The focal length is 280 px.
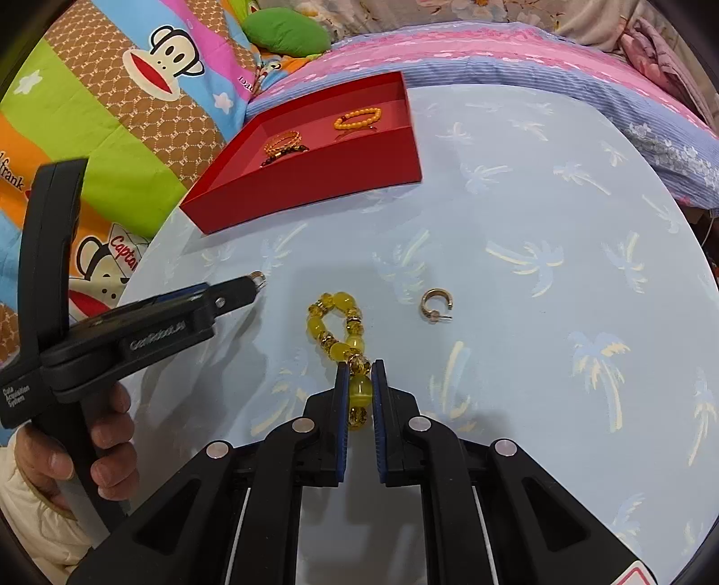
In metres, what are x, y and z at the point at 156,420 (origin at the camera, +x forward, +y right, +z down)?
(0.166, -0.166, 0.095)

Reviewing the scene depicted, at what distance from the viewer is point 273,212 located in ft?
0.80

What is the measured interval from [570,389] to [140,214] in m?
0.55

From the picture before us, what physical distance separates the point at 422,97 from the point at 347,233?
28.5 cm

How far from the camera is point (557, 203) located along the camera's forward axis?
157 mm

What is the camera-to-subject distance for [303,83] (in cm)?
45.6

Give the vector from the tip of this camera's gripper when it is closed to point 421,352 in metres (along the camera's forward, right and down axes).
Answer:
(0.010, 0.030, -0.011)

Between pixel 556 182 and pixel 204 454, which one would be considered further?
pixel 556 182

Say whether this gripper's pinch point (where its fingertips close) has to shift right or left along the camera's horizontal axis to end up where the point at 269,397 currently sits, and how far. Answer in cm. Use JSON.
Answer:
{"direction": "left", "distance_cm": 5.5}

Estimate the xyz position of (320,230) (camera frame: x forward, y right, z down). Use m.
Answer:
(0.212, -0.032, -0.057)

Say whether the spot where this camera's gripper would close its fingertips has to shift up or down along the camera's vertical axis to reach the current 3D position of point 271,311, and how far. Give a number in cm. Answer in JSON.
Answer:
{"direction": "up", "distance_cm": 3.1}

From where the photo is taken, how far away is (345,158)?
0.19 m

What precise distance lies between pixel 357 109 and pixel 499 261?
33.7 centimetres

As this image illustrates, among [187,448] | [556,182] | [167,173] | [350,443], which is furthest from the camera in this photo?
[167,173]

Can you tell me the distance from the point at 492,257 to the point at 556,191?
3.62 inches

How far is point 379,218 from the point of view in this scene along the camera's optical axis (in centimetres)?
19.8

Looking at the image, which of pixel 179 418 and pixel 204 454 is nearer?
pixel 204 454

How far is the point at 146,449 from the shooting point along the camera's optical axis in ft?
0.51

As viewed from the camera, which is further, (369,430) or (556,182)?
(556,182)

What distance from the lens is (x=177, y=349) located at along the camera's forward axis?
0.311 ft

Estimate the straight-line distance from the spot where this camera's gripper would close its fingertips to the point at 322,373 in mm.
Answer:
30

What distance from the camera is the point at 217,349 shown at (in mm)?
182

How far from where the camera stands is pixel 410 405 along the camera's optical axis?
8.7 cm

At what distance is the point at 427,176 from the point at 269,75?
28.42 inches

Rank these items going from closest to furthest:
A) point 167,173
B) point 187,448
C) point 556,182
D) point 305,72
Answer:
point 187,448 < point 556,182 < point 167,173 < point 305,72

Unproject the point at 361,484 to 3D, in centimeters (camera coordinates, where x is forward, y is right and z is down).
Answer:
(11.2, 0.1, 8.6)

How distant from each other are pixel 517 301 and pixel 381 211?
0.12 meters
